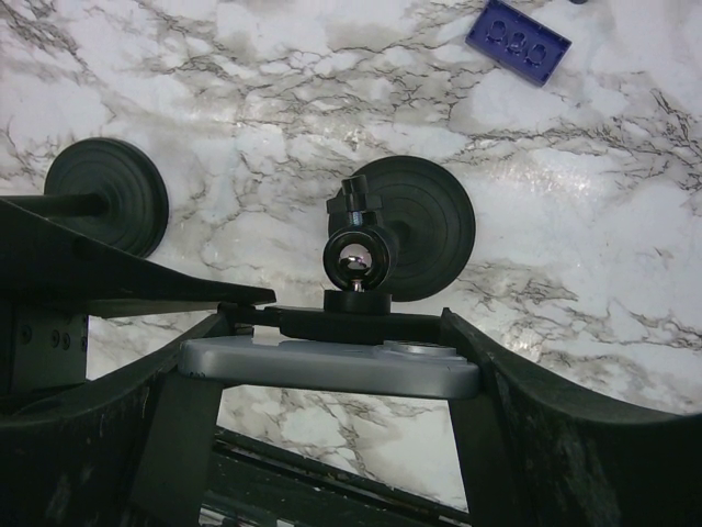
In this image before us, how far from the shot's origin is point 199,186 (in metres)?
0.36

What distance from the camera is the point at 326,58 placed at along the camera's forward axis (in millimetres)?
328

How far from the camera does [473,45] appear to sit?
11.95 inches

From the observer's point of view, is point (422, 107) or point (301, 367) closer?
point (301, 367)

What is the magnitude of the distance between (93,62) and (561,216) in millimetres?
400

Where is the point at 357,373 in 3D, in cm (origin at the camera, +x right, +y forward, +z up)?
(0.1, 10.0, -2.5)

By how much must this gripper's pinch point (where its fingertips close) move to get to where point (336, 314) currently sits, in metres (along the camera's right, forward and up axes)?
(0.000, 0.003, 0.003)

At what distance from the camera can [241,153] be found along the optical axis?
13.85 inches

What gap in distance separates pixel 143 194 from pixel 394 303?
0.751 feet

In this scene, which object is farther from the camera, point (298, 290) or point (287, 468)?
point (287, 468)

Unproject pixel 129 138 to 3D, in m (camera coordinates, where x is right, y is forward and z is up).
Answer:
(-0.192, 0.366, 0.109)

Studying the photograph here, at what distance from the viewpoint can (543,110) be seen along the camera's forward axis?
0.31 metres

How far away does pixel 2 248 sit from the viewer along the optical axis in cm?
10.9

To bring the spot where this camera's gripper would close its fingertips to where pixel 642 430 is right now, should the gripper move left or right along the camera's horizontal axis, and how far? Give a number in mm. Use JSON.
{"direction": "right", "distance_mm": 28}

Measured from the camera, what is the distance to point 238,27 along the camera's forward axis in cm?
33.5

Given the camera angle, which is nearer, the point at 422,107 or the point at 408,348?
the point at 408,348

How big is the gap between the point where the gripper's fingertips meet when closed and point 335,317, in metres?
0.002

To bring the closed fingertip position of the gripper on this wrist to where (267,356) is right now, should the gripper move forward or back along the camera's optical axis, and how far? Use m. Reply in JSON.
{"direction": "back", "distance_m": 0.046}

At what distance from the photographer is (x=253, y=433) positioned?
0.369ft

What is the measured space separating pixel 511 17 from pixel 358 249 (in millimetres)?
233

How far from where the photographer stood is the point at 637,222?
1.022 ft

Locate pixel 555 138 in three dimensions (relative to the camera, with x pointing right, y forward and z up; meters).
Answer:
(0.147, 0.311, 0.092)

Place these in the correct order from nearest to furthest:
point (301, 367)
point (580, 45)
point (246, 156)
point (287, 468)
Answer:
point (301, 367) → point (580, 45) → point (246, 156) → point (287, 468)

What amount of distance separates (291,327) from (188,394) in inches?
2.65

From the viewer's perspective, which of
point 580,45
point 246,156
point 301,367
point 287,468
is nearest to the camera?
point 301,367

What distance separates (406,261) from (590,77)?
7.26 inches

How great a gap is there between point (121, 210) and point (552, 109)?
0.35 meters
